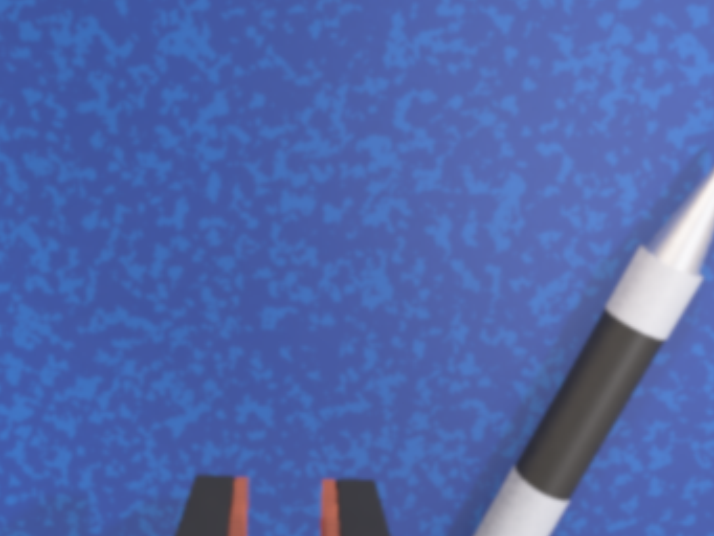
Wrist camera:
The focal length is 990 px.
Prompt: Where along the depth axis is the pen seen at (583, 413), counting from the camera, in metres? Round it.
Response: 0.15m, roughly.

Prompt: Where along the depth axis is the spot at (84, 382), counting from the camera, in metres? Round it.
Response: 0.16m, roughly.

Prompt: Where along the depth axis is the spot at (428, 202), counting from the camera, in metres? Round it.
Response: 0.15m, roughly.

